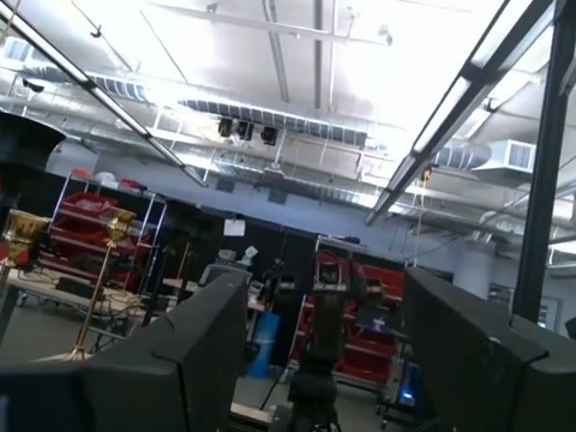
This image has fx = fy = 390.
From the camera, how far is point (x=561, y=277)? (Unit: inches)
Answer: About 188.1 inches
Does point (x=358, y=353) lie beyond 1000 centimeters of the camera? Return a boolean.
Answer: False
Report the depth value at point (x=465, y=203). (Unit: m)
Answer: About 4.658 meters
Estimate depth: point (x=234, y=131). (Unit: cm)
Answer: About 473.3 centimeters
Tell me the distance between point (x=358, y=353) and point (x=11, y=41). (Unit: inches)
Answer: About 194.5 inches
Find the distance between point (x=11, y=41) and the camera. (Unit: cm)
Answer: About 393.0 centimeters
